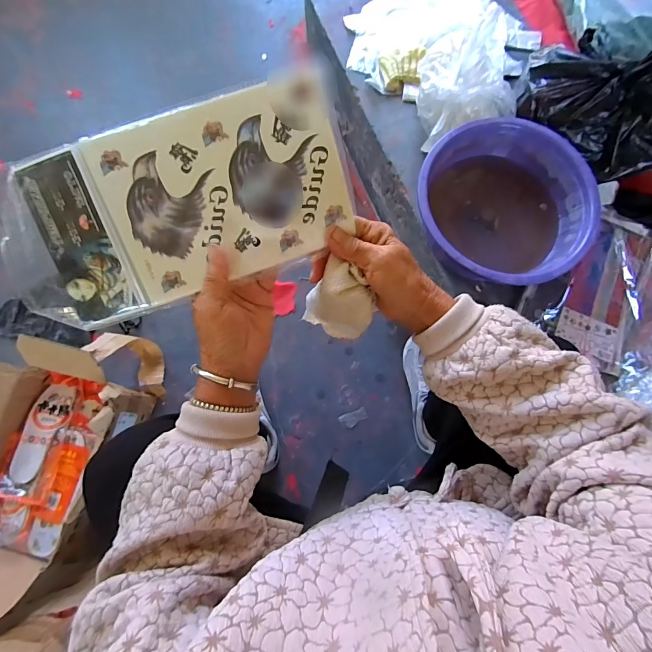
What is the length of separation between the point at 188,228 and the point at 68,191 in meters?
0.096

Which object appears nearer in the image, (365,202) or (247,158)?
(247,158)

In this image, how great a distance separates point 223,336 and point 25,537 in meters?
0.577

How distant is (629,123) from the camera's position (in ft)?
2.028

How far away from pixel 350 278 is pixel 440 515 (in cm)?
20.8

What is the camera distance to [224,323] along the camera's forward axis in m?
0.293

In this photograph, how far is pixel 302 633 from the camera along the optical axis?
20.7cm

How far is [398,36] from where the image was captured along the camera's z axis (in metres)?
0.758

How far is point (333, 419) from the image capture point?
776 mm

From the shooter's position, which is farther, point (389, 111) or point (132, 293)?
point (389, 111)

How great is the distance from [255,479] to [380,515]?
0.107 metres

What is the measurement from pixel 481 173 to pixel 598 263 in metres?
0.261

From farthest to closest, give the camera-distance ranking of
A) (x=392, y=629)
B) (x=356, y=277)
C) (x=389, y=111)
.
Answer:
(x=389, y=111)
(x=356, y=277)
(x=392, y=629)

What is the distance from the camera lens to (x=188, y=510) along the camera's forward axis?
0.268m

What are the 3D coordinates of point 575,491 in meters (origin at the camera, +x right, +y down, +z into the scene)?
(0.181, 0.120, 0.262)

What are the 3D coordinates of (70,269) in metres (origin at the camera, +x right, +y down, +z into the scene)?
(-0.214, -0.047, 0.303)

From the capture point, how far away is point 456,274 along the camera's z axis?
66.5 cm

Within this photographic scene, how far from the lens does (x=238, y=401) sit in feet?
1.042

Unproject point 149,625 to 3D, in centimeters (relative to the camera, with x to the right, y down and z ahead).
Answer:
(-10.7, 18.3, 22.0)

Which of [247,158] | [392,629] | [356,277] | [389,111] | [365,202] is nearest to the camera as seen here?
[392,629]

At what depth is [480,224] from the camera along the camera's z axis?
0.649 m

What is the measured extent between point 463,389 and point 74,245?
0.355 meters
